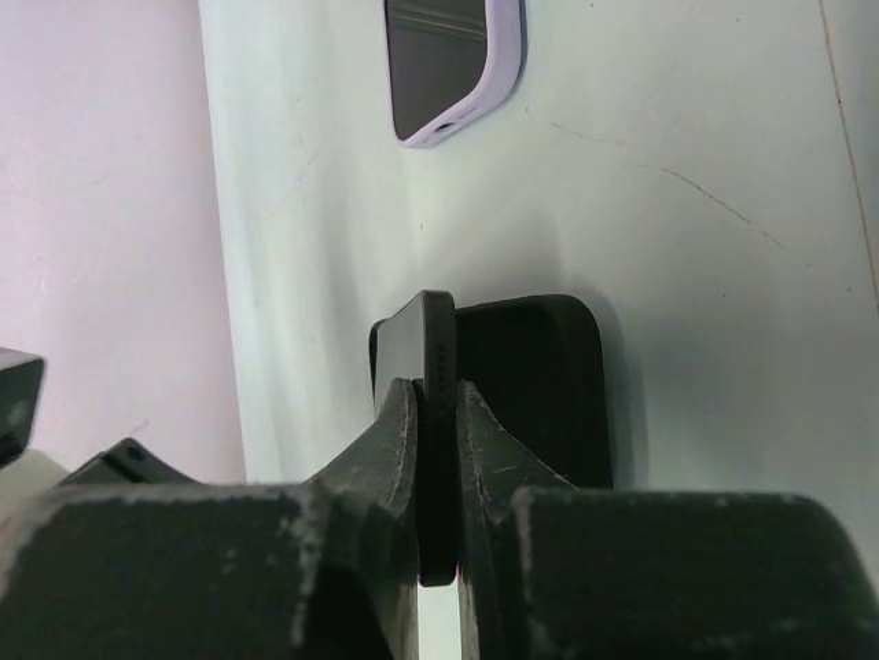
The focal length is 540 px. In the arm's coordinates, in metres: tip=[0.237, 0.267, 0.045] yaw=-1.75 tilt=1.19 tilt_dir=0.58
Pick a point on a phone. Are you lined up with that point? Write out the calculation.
Phone: pixel (453, 48)
Spot straight below the gripper: (515, 372)
Gap right in the picture ≈ -0.033 m
Gap up in the picture ≈ 0.102 m
Picture right, in the arm's axes = (cos(yaw), sin(yaw)) = (cos(-1.75), sin(-1.75)) = (-0.178, -0.984)
Picture up, in the arm's axes = (-sin(yaw), cos(yaw)) = (0.984, -0.178)
Move = gap right * picture right + gap up * picture up = -0.033 * (-0.178, -0.984) + 0.102 * (0.984, -0.178) = (0.106, 0.014) m
Target = tip + move = (0.237, 0.267) + (0.106, 0.014) = (0.343, 0.281) m
Distance to move = sqrt(0.106^2 + 0.014^2) = 0.107 m
Lined up (within 0.02 m)? 0.107 >= 0.02, so no
